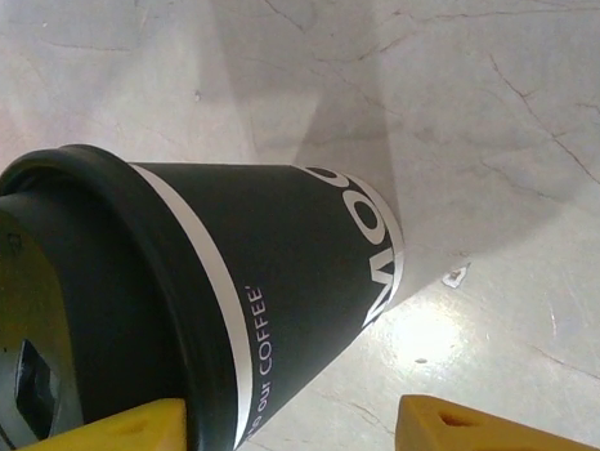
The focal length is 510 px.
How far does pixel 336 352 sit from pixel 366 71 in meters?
0.10

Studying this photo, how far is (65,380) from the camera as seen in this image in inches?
3.42

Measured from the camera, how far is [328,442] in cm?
21.7

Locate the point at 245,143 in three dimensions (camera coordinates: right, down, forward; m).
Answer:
(-0.024, -0.035, 0.217)

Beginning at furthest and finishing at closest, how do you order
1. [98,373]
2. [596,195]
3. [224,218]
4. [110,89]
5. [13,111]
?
[13,111], [110,89], [596,195], [224,218], [98,373]

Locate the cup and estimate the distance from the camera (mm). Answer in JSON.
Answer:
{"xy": [264, 259], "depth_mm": 108}

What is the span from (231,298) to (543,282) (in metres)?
0.10

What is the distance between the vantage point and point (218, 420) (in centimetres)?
8.9

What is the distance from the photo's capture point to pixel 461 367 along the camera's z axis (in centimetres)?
17.5

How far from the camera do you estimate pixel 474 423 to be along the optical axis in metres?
0.08

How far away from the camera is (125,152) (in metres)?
0.27

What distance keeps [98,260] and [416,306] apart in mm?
123

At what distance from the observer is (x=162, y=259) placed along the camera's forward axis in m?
0.09

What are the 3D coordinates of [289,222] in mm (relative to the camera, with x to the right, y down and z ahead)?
(-3, -1, 124)

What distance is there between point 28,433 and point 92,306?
0.134ft

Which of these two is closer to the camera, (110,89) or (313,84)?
(313,84)

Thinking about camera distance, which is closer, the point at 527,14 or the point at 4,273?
the point at 4,273

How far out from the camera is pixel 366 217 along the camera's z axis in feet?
0.53
